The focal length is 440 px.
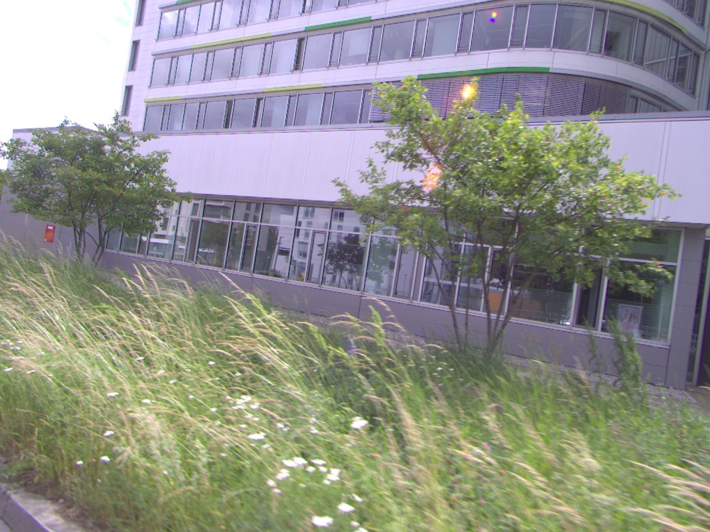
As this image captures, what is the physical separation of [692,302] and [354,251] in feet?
40.1

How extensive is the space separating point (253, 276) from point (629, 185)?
1325cm

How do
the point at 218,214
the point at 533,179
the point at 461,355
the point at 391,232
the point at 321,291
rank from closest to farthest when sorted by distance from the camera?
the point at 533,179
the point at 461,355
the point at 391,232
the point at 321,291
the point at 218,214

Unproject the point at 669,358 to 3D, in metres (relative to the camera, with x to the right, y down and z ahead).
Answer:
(7.15, 2.03, 9.63)

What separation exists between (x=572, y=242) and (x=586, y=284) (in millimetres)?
1668

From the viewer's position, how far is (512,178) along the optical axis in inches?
178

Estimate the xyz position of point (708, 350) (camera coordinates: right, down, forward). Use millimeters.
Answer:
(8883, 2053, 10621)

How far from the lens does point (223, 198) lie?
55.6 feet

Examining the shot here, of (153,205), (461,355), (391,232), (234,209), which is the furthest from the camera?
(234,209)

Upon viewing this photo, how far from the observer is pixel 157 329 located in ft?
18.0

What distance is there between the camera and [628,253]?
4.95 meters

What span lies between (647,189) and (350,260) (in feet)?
55.7

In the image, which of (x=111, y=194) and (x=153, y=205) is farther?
(x=153, y=205)

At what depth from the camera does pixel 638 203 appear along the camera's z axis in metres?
4.51

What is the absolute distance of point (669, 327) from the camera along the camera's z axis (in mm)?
9583

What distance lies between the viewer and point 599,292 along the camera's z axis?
10.4m

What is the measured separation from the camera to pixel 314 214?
52.5 feet

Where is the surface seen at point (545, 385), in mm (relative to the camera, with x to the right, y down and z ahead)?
(3440, 2078, 7728)

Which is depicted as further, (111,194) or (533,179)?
(111,194)

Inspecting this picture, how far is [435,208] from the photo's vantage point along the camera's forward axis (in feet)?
18.3

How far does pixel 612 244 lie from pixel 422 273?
7.74m

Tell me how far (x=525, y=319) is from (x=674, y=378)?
3.42 meters
